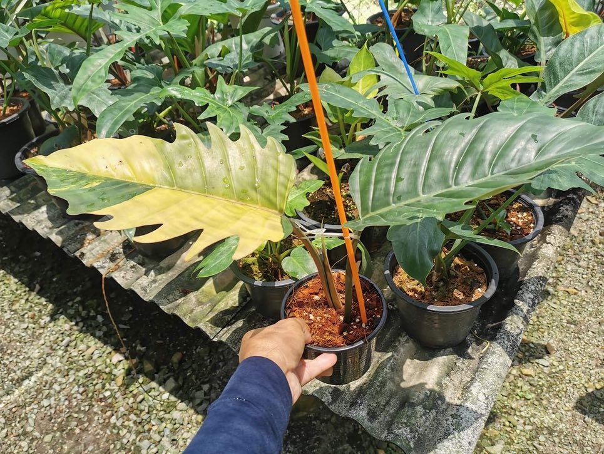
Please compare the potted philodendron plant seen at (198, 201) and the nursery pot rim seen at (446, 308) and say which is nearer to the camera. potted philodendron plant
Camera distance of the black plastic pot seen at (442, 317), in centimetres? 110.4
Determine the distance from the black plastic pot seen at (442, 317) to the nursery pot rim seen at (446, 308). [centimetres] 1.9
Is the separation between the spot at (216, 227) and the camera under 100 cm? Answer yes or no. yes
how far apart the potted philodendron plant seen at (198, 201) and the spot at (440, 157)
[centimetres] 27.2
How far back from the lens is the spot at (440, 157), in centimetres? 85.3
